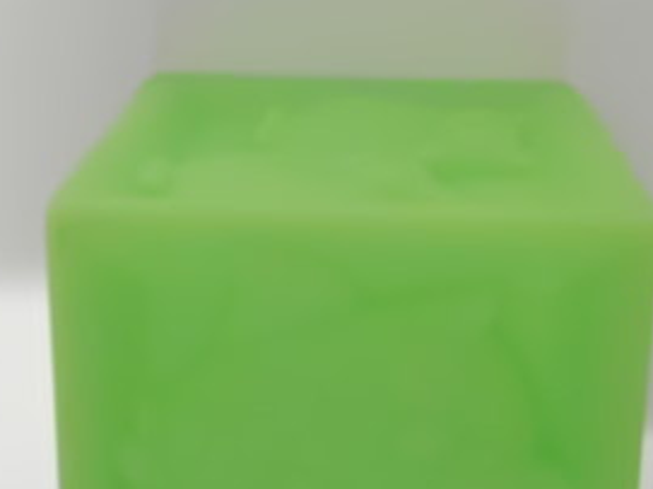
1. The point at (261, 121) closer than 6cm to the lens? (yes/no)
No
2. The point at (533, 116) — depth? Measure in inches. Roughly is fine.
About 5in
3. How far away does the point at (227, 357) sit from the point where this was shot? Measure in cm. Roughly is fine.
About 11cm
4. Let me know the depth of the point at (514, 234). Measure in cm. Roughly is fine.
About 11cm
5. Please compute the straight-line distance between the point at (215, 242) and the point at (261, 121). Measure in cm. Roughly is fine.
About 3cm
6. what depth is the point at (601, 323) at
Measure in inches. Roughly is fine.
About 4in
